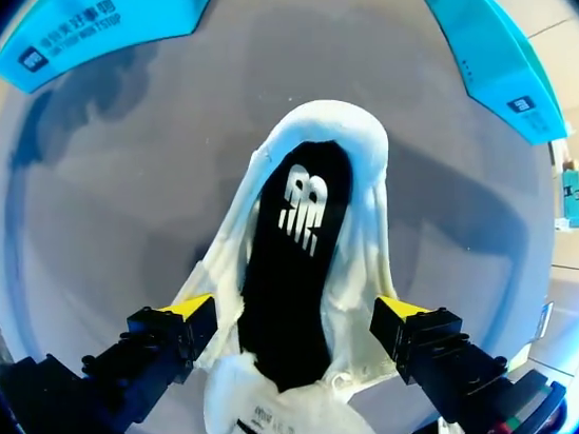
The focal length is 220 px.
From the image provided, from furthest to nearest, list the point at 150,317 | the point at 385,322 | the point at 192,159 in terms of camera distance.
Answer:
the point at 192,159, the point at 385,322, the point at 150,317

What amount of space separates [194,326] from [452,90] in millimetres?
404

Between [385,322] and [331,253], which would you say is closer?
[385,322]

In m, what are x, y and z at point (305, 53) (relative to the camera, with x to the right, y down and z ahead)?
(0.016, -0.177, 0.191)

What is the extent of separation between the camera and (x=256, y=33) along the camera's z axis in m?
0.183

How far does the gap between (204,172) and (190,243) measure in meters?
0.062

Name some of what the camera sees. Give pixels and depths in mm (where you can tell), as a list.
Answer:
- tongue (290, 433)
- black insole (296, 276): 152 mm

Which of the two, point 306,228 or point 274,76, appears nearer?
point 306,228

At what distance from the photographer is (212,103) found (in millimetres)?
178

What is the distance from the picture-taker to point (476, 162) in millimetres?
232

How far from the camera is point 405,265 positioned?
0.210 metres

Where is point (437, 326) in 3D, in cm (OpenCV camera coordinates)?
(5.4, 4.0, 6.1)

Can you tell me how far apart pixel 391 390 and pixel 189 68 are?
0.462 metres

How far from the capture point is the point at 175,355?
0.203ft

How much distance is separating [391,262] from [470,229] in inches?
5.81

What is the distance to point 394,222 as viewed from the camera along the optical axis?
0.207 meters

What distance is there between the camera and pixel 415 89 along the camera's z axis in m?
0.214

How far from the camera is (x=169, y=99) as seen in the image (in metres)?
0.171
